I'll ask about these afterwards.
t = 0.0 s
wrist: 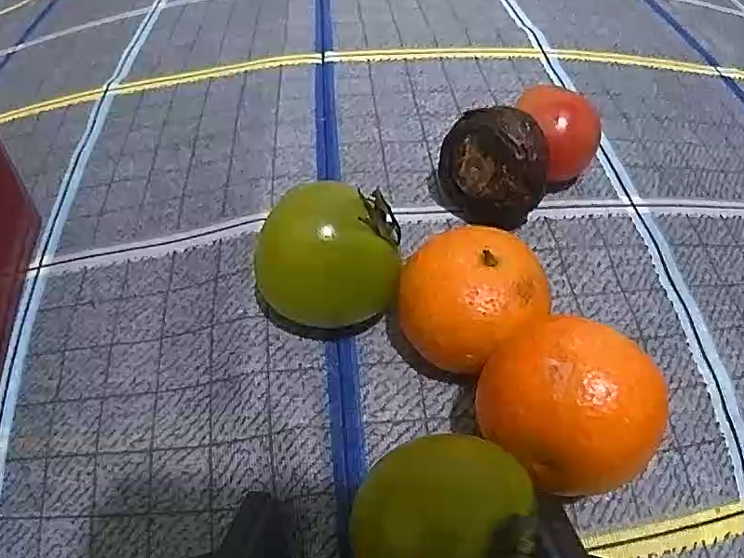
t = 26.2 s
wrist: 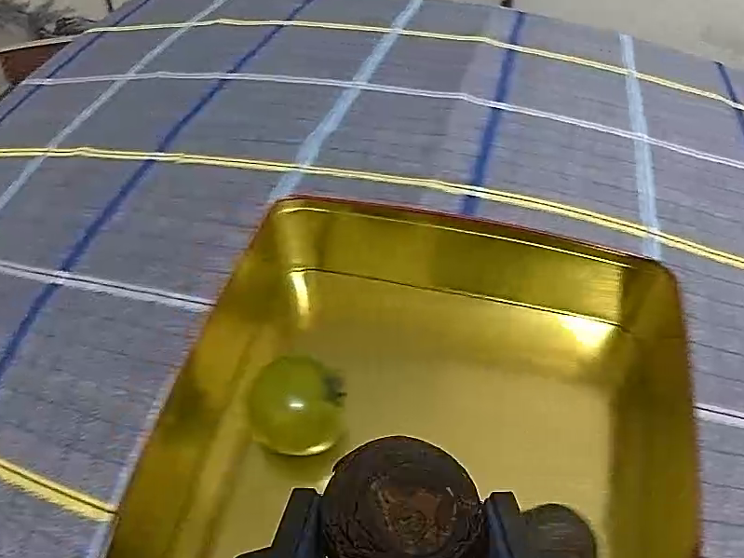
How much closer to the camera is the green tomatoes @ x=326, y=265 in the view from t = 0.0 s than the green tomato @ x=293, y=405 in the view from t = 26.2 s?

0.070 m

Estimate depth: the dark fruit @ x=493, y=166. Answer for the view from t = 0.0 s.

about 0.157 m

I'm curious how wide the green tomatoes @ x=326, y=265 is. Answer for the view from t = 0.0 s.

about 0.035 m

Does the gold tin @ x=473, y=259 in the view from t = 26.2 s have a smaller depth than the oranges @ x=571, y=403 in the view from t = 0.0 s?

no

